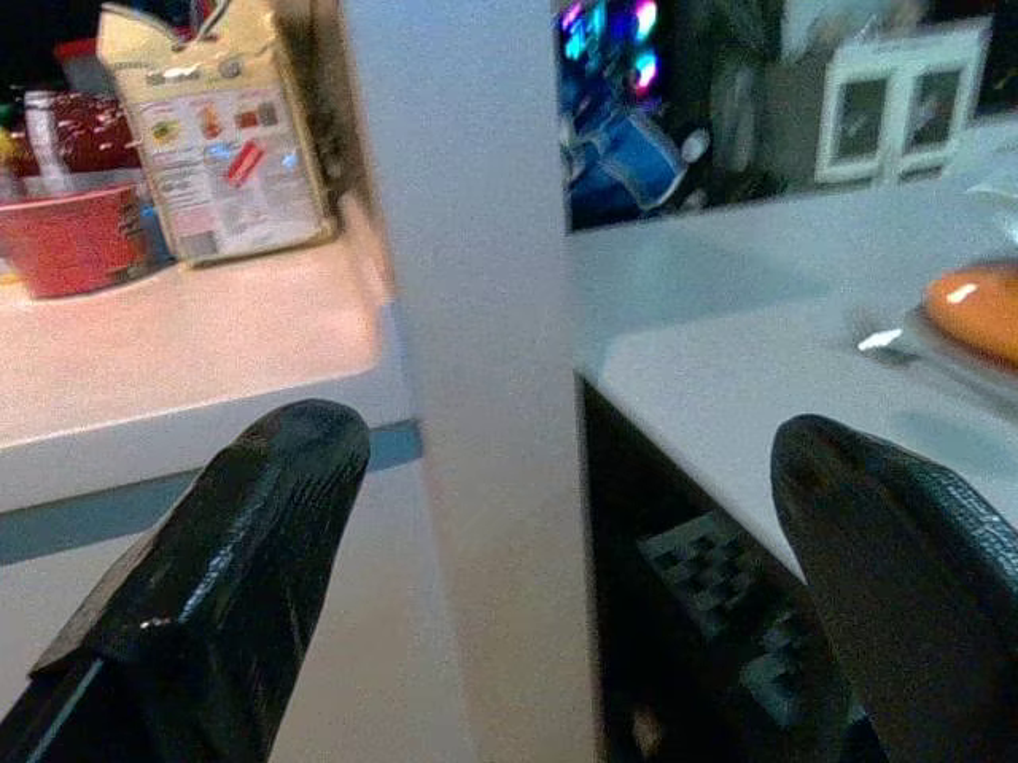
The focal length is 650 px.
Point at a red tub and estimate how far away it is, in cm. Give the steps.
Pixel: (73, 239)
Edges: (65, 195), (81, 292)
Size in pixels = sqrt((81 - 65)**2 + (292 - 195)**2) = 98 px
Actual size ~ 7.9 cm
Distance = focal length * actual size / size in pixels = 650 * 7.9 / 98 = 52.4 cm
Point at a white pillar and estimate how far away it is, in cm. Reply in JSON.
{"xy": [463, 320], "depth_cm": 32.8}
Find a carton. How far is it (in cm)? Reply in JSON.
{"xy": [205, 143], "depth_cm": 53.8}
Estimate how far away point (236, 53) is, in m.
0.52
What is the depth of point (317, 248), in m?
0.58
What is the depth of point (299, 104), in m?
0.55
